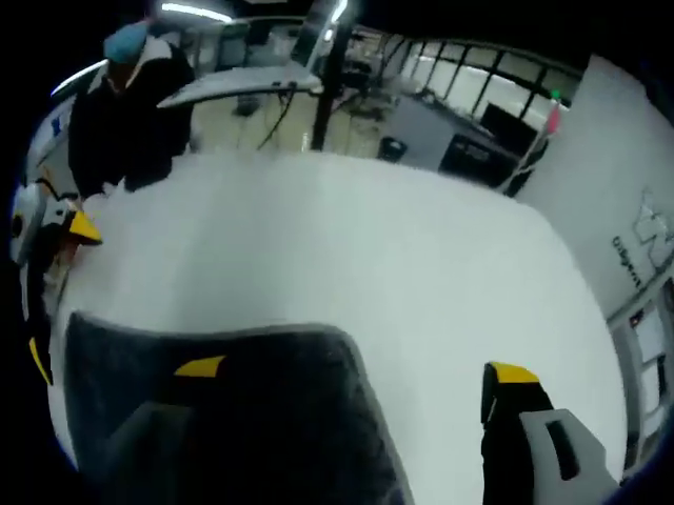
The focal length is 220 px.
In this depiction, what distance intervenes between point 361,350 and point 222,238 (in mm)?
184

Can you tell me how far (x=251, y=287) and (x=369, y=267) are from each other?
4.81 inches

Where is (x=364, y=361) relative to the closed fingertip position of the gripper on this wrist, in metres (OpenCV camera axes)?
(0.000, 0.027, 0.046)

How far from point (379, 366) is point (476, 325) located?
5.15 inches

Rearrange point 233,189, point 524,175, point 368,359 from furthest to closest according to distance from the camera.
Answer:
point 524,175, point 233,189, point 368,359

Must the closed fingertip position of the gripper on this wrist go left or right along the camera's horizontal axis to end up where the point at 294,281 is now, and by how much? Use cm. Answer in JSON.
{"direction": "left", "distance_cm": 6.6}

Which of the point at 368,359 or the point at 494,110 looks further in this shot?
the point at 494,110

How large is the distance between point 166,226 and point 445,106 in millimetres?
2774

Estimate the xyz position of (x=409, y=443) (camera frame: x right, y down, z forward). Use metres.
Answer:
(0.047, 0.148, 0.133)

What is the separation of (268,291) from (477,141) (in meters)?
2.10

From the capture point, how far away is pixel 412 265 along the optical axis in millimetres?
255

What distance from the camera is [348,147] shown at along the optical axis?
217.2 centimetres

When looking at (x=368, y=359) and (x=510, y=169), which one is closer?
(x=368, y=359)

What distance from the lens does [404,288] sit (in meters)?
0.23

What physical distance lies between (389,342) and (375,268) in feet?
0.27

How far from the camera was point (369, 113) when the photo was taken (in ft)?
9.35

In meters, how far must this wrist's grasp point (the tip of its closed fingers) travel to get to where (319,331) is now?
0.07

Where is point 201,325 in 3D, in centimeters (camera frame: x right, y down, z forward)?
(-12.8, 5.4, 15.4)

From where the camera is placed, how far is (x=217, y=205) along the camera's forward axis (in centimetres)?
24.1

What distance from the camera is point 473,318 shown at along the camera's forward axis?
22.8 centimetres

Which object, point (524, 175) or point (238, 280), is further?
point (524, 175)

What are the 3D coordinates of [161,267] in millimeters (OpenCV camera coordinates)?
(-199, 5, 171)

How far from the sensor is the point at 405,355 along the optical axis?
185 millimetres

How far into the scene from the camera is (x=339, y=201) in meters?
0.30

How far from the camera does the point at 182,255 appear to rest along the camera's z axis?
0.19m

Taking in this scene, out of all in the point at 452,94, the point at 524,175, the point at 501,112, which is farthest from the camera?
the point at 452,94

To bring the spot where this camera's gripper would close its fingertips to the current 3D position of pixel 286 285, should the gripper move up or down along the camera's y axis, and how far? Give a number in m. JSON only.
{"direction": "up", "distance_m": 0.034}
